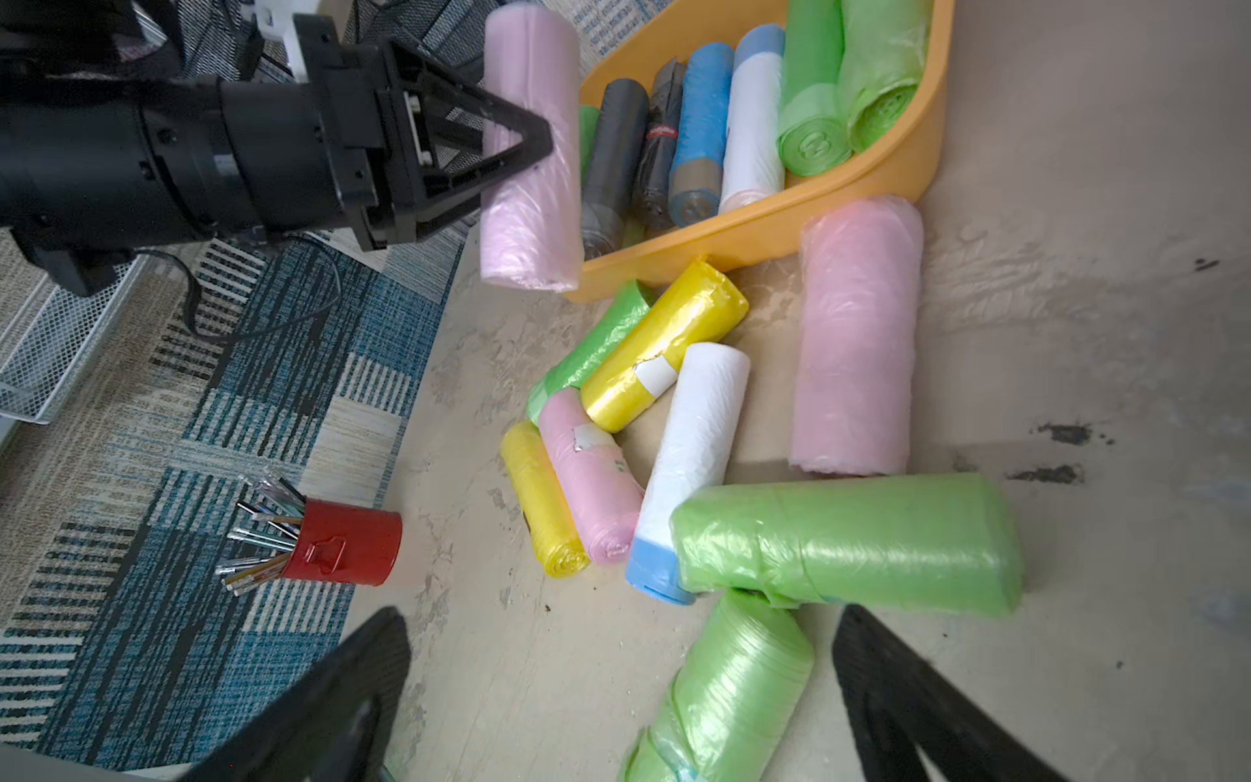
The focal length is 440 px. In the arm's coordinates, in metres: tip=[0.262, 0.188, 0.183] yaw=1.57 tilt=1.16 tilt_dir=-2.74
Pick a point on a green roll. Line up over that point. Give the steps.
Green roll: pixel (846, 534)
Where the gripper would land: (871, 658)
Error right in the image: about 0.016 m (measured parallel to the ground, though from here the point appears left of the landing spot)
Error up in the image: about 0.041 m
Image right, in the arm's axes = (cos(yaw), sin(yaw)) = (cos(1.57), sin(1.57)) = (0.001, 1.000)
Image up, in the arm's axes = (-sin(yaw), cos(yaw)) = (-1.000, 0.001)
Move = error right * image right + error up * image up = 0.016 * (0.001, 1.000) + 0.041 * (-1.000, 0.001) = (-0.041, 0.016) m
Target = tip + move = (0.262, 0.188) + (-0.041, 0.016) = (0.221, 0.204) m
Length of the move = sqrt((-0.041)^2 + 0.016^2) = 0.044 m
Lined up to begin with (within 0.02 m)? 0.044 >= 0.02, so no
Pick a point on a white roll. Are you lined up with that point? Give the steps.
White roll: pixel (698, 433)
Where the gripper would land: (871, 658)
Error right in the image: about -0.056 m
Error up in the image: about 0.111 m
Image right, in the arm's axes = (cos(yaw), sin(yaw)) = (cos(1.57), sin(1.57)) = (0.001, 1.000)
Image up, in the arm's axes = (-sin(yaw), cos(yaw)) = (-1.000, 0.001)
Move = error right * image right + error up * image up = -0.056 * (0.001, 1.000) + 0.111 * (-1.000, 0.001) = (-0.111, -0.056) m
Target = tip + move = (0.262, 0.188) + (-0.111, -0.056) = (0.151, 0.132) m
Length of the move = sqrt((-0.111)^2 + (-0.056)^2) = 0.124 m
Lined up (within 0.02 m)? 0.124 >= 0.02, so no
